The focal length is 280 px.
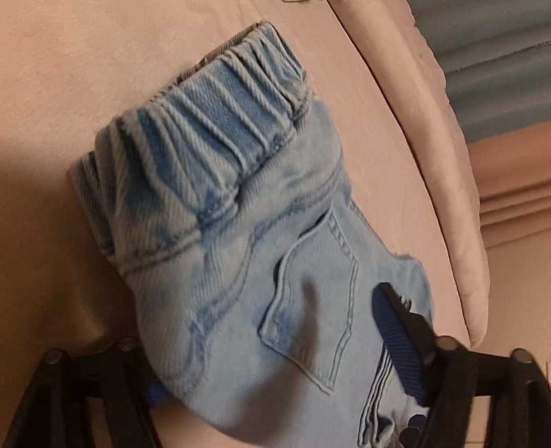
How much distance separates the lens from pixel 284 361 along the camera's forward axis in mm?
126

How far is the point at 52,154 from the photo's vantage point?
7.3 centimetres

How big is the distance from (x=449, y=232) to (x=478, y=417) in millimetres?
901

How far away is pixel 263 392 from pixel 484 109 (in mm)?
1328

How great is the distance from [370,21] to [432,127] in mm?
218

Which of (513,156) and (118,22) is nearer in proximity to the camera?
(118,22)

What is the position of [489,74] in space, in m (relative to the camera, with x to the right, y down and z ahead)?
(0.869, -0.612, 0.788)

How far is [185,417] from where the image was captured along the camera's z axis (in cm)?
8.8

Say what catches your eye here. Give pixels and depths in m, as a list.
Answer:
- pocket (315, 304): 0.150 m

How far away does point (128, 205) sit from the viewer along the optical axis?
70 mm

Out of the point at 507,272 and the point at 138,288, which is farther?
the point at 507,272

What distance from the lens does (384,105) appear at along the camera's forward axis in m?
0.423

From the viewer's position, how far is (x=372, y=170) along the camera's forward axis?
30.1 cm

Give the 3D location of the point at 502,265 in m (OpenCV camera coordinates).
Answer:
(1.250, 0.242, 1.183)

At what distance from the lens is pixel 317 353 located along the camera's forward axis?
5.64 inches

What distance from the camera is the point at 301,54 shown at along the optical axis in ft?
0.767

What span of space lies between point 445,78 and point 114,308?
126.9 cm

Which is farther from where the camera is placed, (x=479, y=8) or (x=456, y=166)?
(x=479, y=8)
